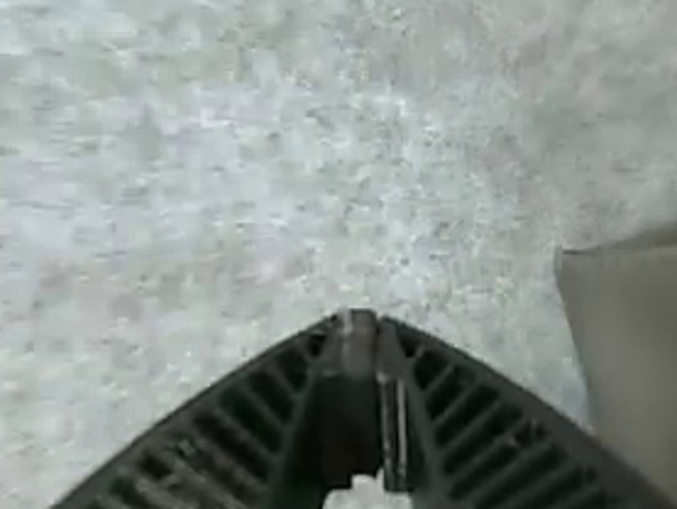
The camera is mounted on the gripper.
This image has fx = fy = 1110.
Roughly how far is the spot at pixel [113, 314] from the spot at pixel [284, 113] in the actual scene?

1.6 inches

I want to know how far the spot at pixel [631, 219] is from the camera.

6.5 inches

What's the distance to the spot at pixel [463, 104] from the camera position?

6.3 inches

Between the spot at pixel [267, 37] and the spot at pixel [262, 231], what's the distance?

1.1 inches

So how far away from us is the spot at pixel [272, 96] in this picture?

6.4 inches

How far away does the spot at pixel [284, 113] sit from the point where this was shot?

6.4 inches

Estimate the camera's range to the spot at pixel [267, 37].

6.3 inches

